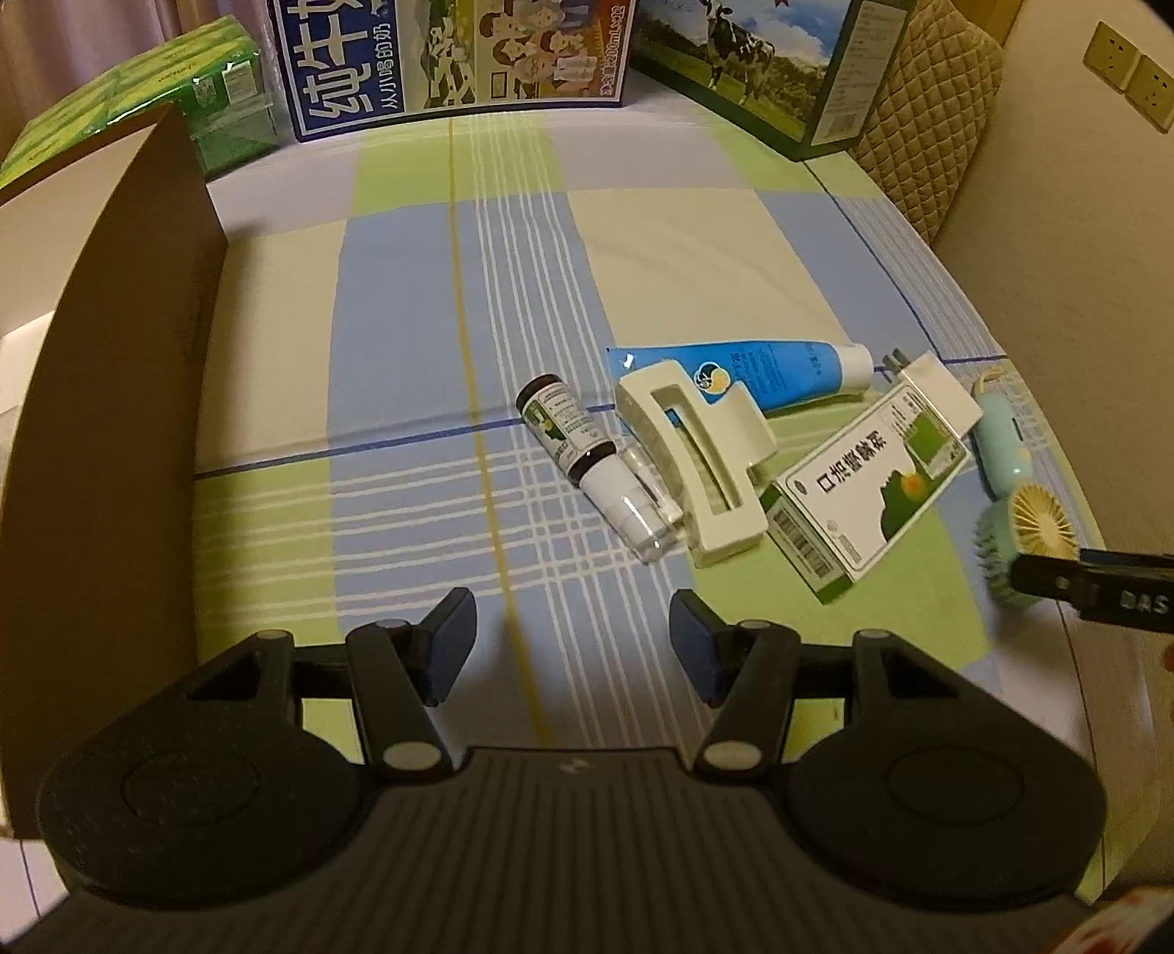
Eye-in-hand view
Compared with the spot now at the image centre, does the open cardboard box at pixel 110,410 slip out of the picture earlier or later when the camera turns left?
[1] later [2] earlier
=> [1] later
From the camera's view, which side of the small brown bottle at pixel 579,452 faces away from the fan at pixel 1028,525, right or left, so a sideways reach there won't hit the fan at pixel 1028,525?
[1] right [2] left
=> [2] left
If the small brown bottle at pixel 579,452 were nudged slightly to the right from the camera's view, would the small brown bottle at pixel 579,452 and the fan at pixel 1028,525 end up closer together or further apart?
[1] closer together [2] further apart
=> [1] closer together
